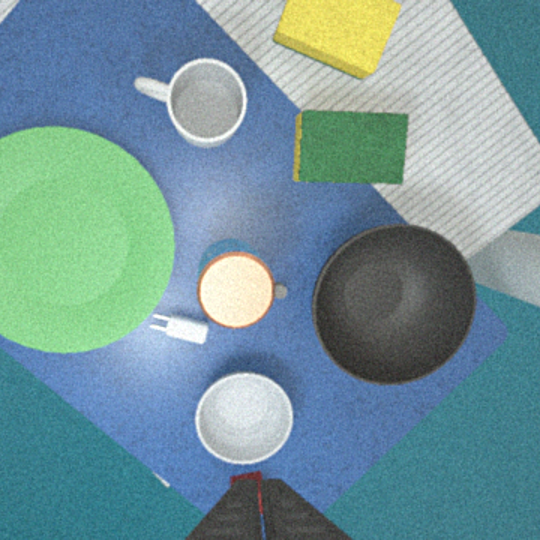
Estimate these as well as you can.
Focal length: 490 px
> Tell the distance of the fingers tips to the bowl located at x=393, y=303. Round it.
roughly 45 cm
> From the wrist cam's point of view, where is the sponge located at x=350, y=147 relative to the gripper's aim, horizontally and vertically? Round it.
right by 12 cm / up by 13 cm
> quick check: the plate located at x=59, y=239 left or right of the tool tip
left
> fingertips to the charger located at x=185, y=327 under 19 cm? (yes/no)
no
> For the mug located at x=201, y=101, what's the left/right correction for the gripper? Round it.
left by 3 cm
